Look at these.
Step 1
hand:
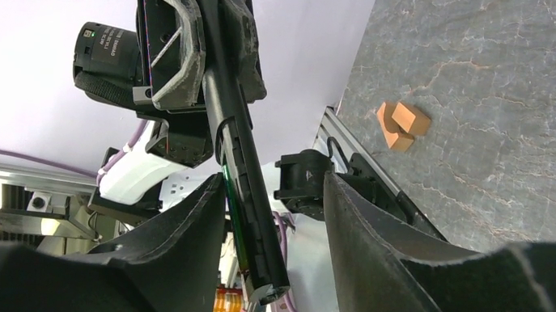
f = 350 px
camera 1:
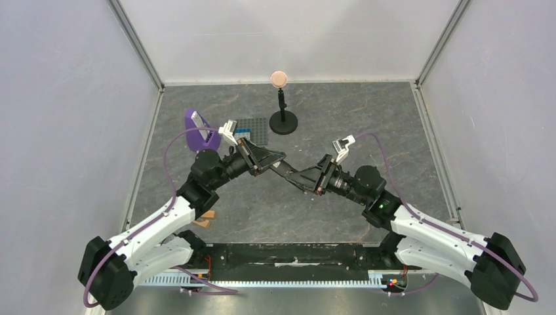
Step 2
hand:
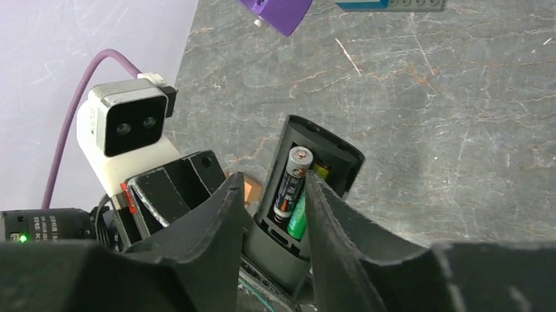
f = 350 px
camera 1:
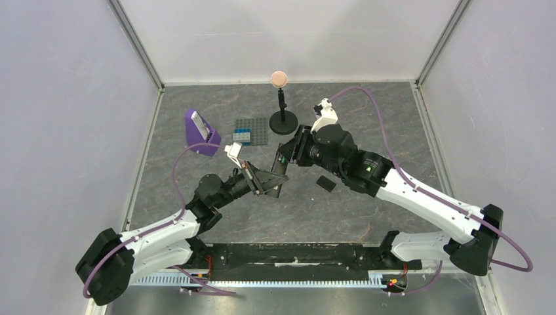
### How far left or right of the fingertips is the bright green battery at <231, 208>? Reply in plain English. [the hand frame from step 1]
Probably 0.6 inches left.

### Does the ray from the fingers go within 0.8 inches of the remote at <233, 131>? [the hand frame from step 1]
no

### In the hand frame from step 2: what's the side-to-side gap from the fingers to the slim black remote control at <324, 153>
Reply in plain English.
That's 0.8 inches right.

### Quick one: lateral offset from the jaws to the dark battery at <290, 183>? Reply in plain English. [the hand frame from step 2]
Best guess: 0.3 inches right.

